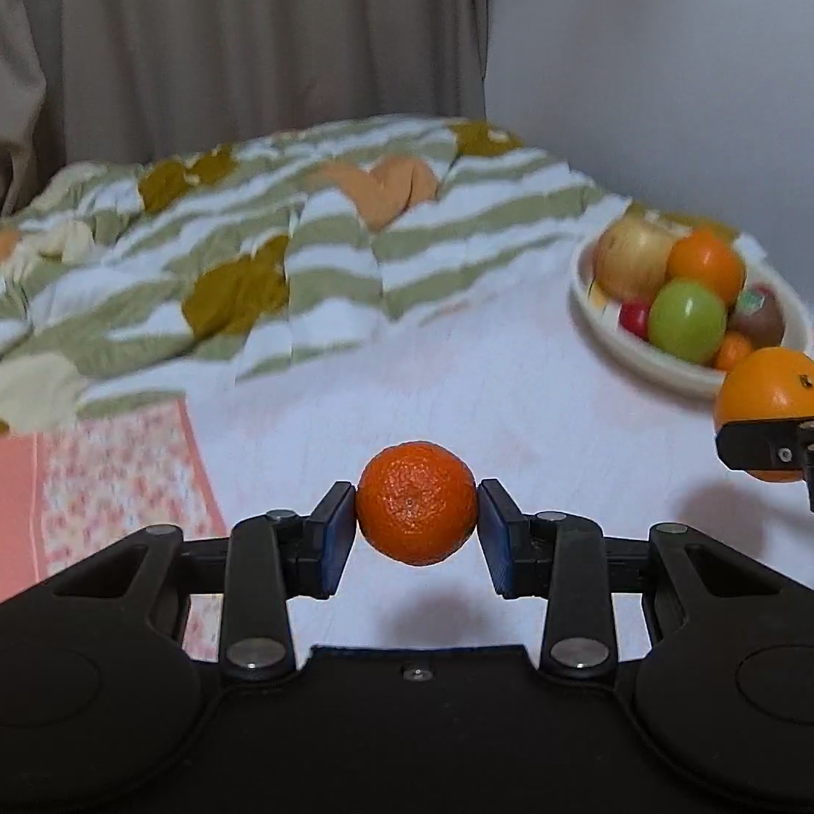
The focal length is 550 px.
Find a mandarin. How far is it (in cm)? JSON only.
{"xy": [416, 504], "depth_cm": 13.7}
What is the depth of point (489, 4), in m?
1.186
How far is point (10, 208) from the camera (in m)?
0.954
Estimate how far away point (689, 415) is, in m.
0.323
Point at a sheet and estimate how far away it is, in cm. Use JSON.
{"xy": [490, 387], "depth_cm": 34.1}
